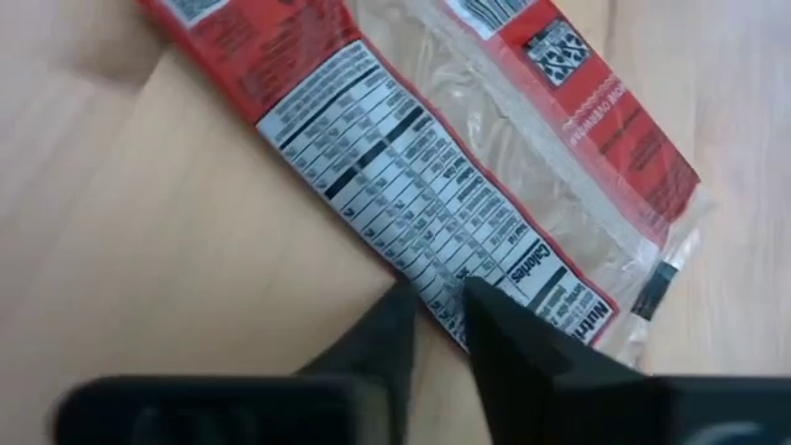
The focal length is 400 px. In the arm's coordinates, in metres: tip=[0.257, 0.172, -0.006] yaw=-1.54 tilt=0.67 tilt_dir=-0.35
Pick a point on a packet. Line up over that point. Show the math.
Packet: at (492, 202)
Going straight down, the gripper lands at: (435, 292)
Gap right in the picture: about 0.011 m
Gap up in the picture: about 0.023 m
Picture right, in the arm's axes = (cos(yaw), sin(yaw)) = (cos(-1.54), sin(-1.54)) = (0.031, -1.000)
Picture up, in the arm's axes = (-sin(yaw), cos(yaw)) = (1.000, 0.031)
Move = gap right * picture right + gap up * picture up = 0.011 * (0.031, -1.000) + 0.023 * (1.000, 0.031) = (0.023, -0.010) m
Target = tip + move = (0.257, 0.172) + (0.023, -0.010) = (0.280, 0.162) m
Length of the move = sqrt(0.023^2 + (-0.010)^2) = 0.025 m
Lined up before moving (within 0.02 m)? 0.025 >= 0.02, so no
